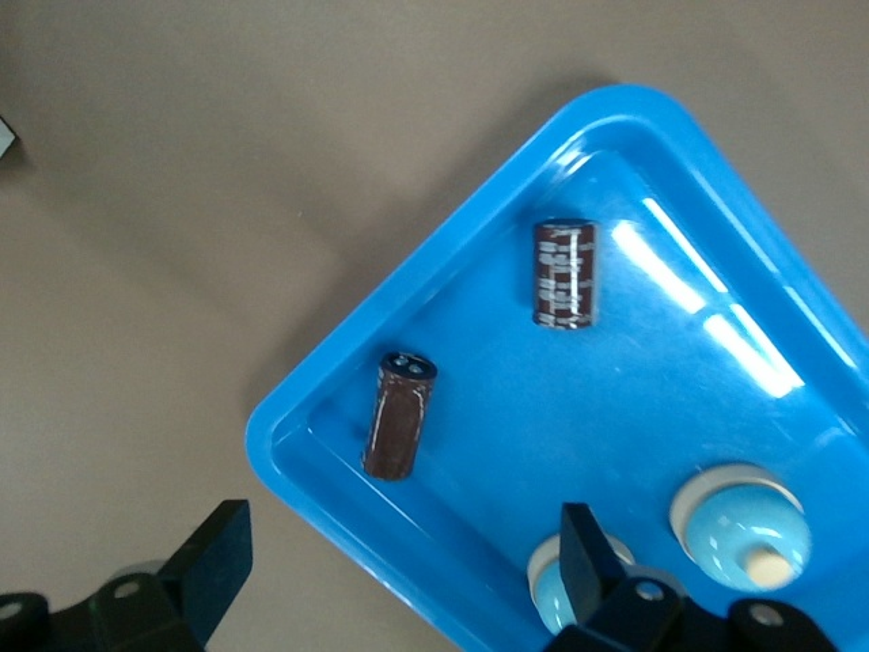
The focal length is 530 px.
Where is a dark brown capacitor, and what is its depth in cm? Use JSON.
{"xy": [405, 379], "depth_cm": 24.9}
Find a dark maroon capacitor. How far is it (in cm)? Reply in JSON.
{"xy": [562, 241], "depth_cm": 22.4}
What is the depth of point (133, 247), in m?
0.268
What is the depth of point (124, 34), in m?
0.234
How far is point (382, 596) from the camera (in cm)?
33.7
